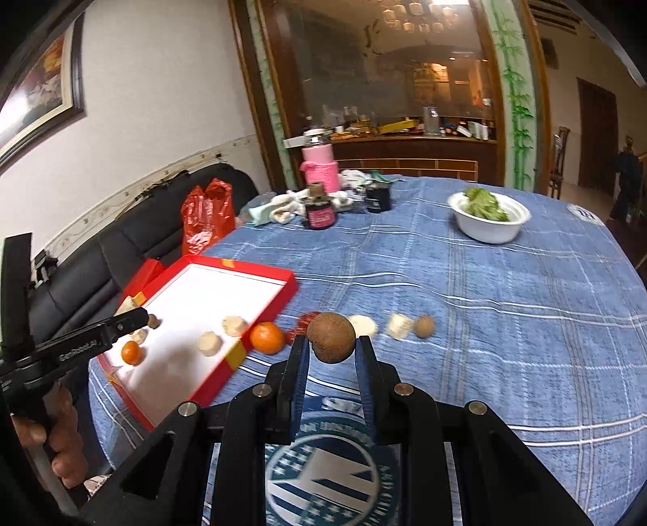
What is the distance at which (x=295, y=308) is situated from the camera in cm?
30.9

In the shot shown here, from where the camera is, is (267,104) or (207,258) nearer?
(207,258)

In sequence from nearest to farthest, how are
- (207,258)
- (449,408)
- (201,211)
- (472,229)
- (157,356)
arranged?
(449,408) < (157,356) < (472,229) < (207,258) < (201,211)

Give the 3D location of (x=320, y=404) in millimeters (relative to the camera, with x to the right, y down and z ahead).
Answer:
(-8, 110, 199)

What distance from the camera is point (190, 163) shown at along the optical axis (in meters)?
1.314

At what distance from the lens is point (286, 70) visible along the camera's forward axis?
3.833 ft

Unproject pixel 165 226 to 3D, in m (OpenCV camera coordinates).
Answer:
(-0.857, -0.269, 1.072)

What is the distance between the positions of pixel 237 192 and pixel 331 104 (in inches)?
31.95

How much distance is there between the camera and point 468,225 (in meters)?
0.350

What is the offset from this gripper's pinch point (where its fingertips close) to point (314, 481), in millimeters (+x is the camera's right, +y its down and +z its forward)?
(-13, 115, 12)

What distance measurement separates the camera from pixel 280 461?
0.156m

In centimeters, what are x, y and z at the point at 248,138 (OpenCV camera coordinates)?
(-63.9, -108.8, 165.3)

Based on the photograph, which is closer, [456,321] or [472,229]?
[456,321]

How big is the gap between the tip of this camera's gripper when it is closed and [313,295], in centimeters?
19.5

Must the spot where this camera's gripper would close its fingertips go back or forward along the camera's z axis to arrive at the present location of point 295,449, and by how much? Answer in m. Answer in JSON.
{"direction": "forward", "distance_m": 0.036}

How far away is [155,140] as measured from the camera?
1.050 metres

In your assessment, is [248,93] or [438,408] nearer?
[438,408]

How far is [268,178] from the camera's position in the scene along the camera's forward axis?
6.108 ft

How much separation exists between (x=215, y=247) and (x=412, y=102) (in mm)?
1241

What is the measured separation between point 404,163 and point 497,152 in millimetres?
478

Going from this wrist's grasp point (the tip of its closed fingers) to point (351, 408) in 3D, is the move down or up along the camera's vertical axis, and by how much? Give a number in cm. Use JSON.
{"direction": "down", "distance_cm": 7.4}

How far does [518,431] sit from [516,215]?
0.353 metres

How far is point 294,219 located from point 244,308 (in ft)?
0.936

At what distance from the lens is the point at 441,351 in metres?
0.215

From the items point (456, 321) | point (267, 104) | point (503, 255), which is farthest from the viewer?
point (267, 104)

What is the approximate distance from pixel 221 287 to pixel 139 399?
0.213 m

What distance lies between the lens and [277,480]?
0.463ft
